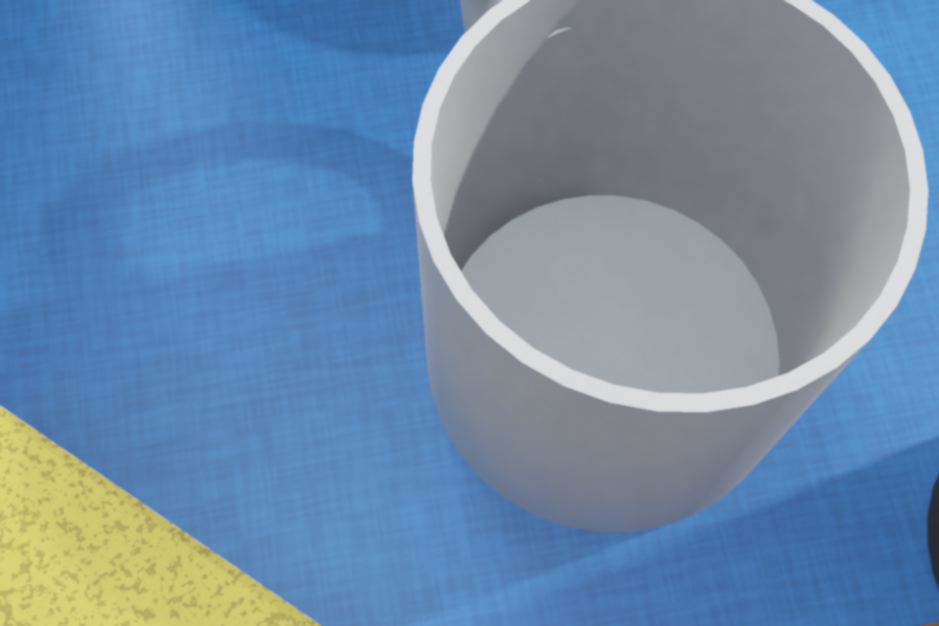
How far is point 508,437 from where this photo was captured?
0.783ft

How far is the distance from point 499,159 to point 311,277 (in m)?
0.063

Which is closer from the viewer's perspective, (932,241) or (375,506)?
(375,506)

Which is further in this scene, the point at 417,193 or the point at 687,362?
the point at 687,362

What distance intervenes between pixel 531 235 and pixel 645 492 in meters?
0.084

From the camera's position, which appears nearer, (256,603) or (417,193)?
(417,193)

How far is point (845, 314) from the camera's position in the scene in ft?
0.766

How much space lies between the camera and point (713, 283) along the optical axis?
300 mm

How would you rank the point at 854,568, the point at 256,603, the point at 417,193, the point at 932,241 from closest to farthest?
the point at 417,193
the point at 256,603
the point at 854,568
the point at 932,241

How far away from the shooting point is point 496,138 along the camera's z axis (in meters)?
0.259

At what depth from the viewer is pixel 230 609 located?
0.774 feet

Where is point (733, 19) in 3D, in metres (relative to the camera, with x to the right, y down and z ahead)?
(0.050, -0.056, 0.232)

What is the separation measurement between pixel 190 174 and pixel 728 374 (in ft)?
0.474

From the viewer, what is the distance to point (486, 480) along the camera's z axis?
0.284m

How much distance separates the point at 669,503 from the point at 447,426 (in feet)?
0.184

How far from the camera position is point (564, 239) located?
0.997 ft

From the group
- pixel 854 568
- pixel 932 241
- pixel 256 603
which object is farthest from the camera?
pixel 932 241

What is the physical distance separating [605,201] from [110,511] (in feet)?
0.464

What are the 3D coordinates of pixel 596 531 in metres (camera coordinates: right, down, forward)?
(0.029, 0.050, 0.281)

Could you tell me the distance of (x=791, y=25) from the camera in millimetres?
225

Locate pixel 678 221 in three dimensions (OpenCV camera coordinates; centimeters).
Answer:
(5.2, -2.3, 30.6)

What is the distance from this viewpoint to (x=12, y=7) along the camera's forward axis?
0.333 metres

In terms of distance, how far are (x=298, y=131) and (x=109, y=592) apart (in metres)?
0.133
